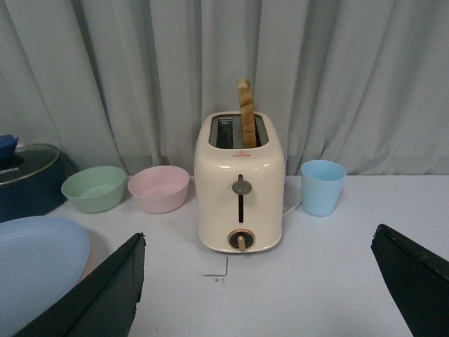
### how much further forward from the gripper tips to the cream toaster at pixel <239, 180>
Close to 22.7 centimeters.

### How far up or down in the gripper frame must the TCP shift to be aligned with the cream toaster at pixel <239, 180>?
Move 11.9 centimeters down.

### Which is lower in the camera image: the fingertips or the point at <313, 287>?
In the camera image, the point at <313, 287> appears lower than the fingertips.

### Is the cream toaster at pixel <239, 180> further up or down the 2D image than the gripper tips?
In the 2D image, the cream toaster at pixel <239, 180> appears further up.

